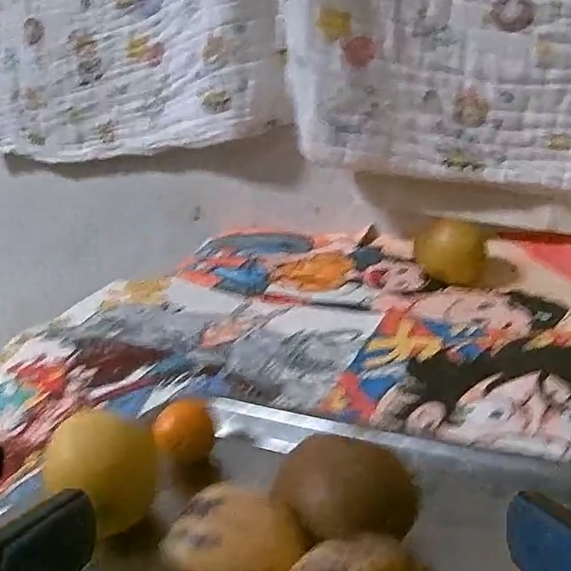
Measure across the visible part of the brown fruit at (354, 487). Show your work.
Physical size ≈ 6.0 cm
Endpoints: (270, 490), (418, 486)
Size in the image = √((418 - 270)² + (490 - 486)²) = 148 px
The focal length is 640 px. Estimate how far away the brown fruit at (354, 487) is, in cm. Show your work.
Depth = focal length · physical size / size in the image = 640 · 6.0 / 148 = 25.9 cm
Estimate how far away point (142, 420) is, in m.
0.36
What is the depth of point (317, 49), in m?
0.48
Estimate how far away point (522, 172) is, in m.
0.49
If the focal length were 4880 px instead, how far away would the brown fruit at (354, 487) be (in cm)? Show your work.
Depth = focal length · physical size / size in the image = 4880 · 6.0 / 148 = 197.8 cm
